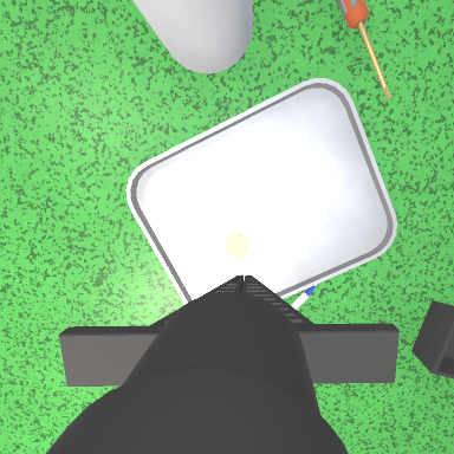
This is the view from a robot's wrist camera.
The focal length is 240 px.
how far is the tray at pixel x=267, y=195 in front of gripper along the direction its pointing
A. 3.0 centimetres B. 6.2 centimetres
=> B
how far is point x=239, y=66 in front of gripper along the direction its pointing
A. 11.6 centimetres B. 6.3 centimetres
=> B
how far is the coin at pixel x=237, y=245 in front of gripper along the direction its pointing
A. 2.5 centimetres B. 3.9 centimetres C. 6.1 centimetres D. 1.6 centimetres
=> C
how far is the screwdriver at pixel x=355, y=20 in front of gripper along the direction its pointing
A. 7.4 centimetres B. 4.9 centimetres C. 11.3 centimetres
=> B
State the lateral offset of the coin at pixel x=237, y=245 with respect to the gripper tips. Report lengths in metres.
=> left by 0.011 metres
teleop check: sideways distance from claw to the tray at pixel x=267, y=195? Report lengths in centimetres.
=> right by 1.7 centimetres
